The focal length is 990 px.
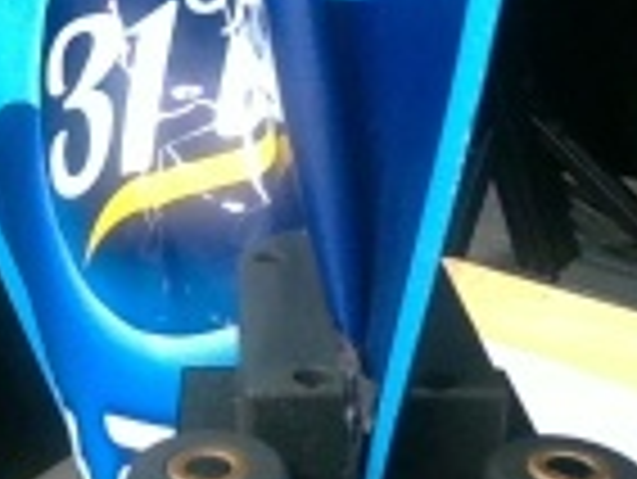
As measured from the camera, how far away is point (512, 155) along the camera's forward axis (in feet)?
5.36

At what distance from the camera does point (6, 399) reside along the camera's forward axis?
133.2 cm

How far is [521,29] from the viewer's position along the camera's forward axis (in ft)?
5.36

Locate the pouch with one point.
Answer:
(182, 97)

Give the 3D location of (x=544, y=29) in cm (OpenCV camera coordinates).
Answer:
(35.5, -33.4, 161.6)

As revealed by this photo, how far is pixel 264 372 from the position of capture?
0.08 metres

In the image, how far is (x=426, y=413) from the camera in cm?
8.1

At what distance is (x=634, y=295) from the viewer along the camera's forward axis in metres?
1.61

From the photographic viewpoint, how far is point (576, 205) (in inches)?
67.81

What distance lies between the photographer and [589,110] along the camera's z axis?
64.71 inches
